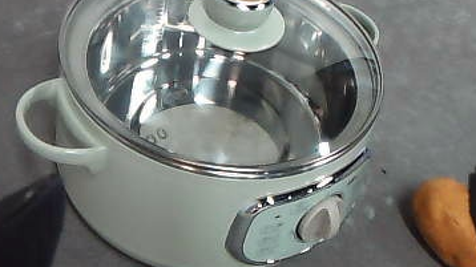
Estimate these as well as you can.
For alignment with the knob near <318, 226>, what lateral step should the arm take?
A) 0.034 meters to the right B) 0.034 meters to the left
A) 0.034 meters to the right
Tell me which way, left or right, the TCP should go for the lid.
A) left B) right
A) left
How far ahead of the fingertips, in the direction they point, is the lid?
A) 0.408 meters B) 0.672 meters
A) 0.408 meters
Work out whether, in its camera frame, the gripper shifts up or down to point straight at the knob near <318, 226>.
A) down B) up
A) down
